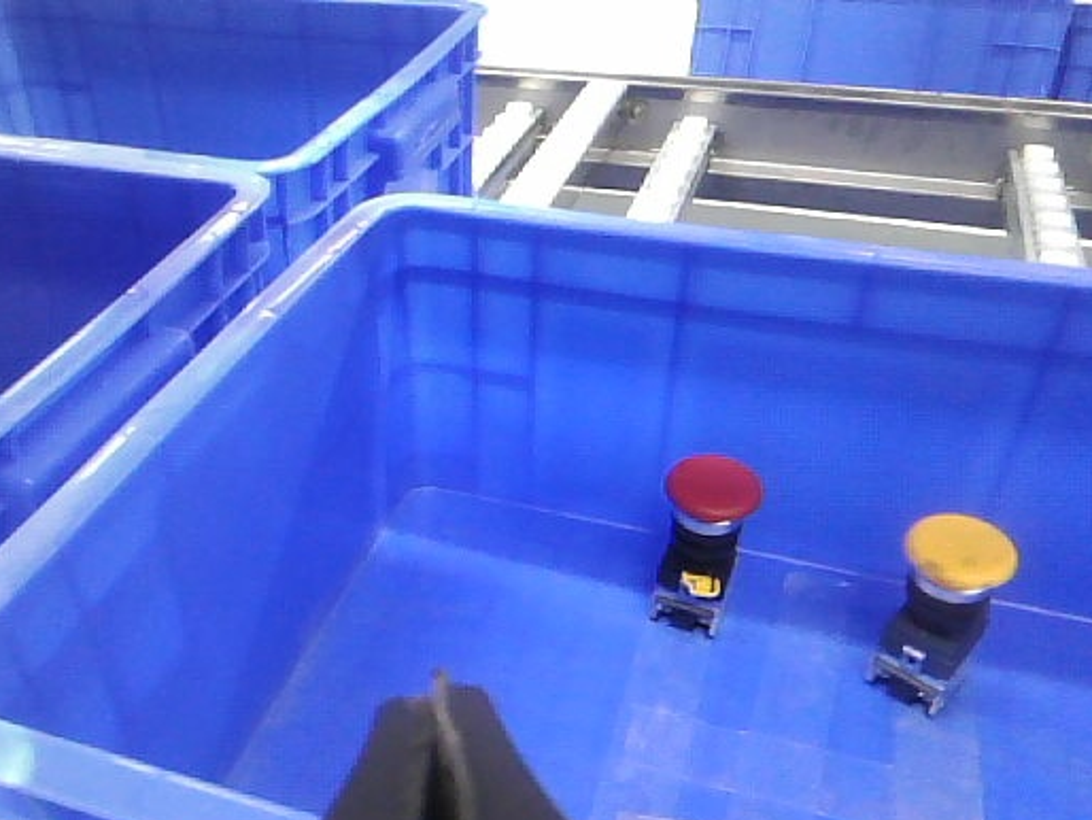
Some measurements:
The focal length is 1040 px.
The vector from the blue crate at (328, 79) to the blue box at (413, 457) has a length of 14 in.
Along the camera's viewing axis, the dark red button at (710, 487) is 16 in out.
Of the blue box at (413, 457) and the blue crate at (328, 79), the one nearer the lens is the blue box.
